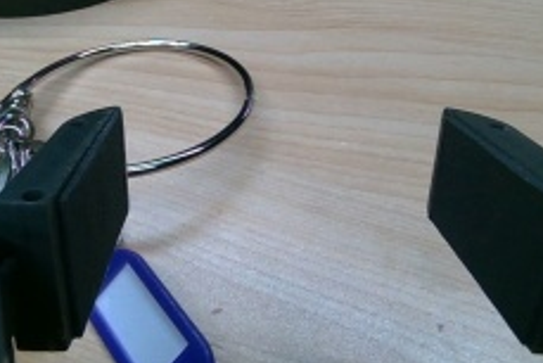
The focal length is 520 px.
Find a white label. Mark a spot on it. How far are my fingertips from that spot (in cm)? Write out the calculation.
Where the fingertips would meet: pixel (276, 155), depth ~ 11.2 cm
White label: pixel (141, 326), depth ~ 12.8 cm
Forward = object depth - fingertip depth = 12.8 - 11.2 = 1.6 cm
Right of the fingertips ~ -3.2 cm
Down from the fingertips ~ 4.3 cm
Distance = sqrt(forward**2 + right**2 + down**2) = sqrt(1.6**2 + (-3.2)**2 + 4.3**2) = 5.6 cm
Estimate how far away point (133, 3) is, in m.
0.243
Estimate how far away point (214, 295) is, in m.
0.140
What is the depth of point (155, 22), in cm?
23.1
